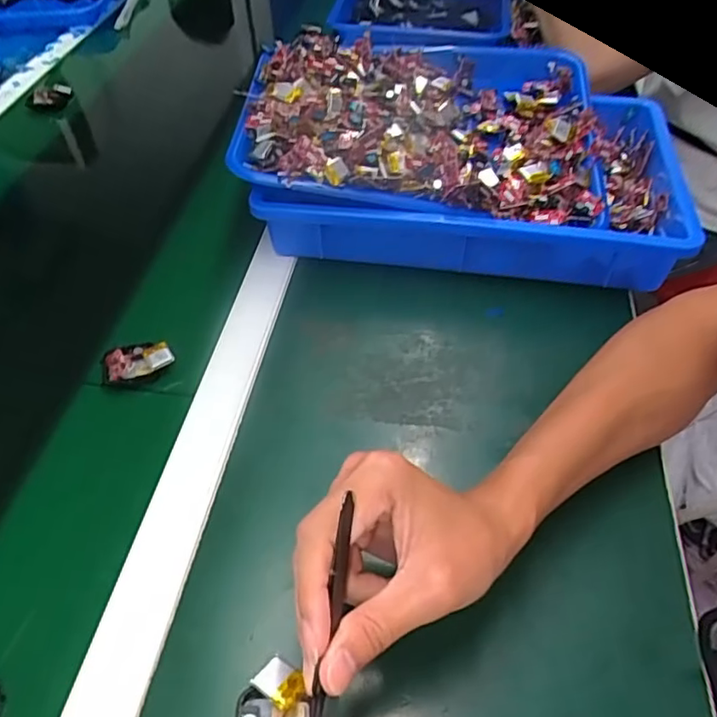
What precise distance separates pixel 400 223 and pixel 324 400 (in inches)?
6.47

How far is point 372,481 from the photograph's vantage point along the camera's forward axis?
0.285 metres

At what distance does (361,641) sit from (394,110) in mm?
469

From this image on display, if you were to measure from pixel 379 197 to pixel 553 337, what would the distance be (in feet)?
0.601

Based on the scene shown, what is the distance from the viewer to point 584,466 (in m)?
0.362

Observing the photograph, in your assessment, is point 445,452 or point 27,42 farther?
point 27,42

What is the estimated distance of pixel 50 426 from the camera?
121.8 cm

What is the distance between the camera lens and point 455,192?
0.500 meters

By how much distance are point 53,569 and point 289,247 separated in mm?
319

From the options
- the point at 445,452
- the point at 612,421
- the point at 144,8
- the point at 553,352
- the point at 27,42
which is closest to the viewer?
the point at 612,421

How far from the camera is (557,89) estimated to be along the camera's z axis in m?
0.613

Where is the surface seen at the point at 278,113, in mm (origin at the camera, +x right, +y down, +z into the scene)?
(-70, -212, 525)

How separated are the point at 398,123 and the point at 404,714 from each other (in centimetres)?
46.9

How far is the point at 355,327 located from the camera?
505 millimetres

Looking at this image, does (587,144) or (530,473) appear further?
(587,144)

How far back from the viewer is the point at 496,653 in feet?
1.108

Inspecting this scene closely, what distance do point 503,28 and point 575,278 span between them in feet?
1.592

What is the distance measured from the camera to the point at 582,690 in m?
0.326

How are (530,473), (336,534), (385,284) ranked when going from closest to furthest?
(336,534) < (530,473) < (385,284)

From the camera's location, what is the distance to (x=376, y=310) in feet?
1.719

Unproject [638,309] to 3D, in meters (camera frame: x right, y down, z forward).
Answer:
(0.243, -0.043, 0.532)

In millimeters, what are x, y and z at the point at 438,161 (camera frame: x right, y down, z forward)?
(67, -166, 514)

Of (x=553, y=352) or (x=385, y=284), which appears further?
(x=385, y=284)
